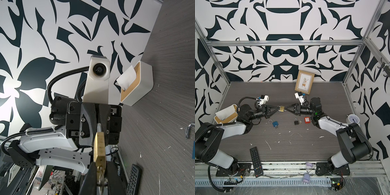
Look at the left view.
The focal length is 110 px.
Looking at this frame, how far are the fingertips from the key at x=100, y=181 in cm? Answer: 1.2 cm
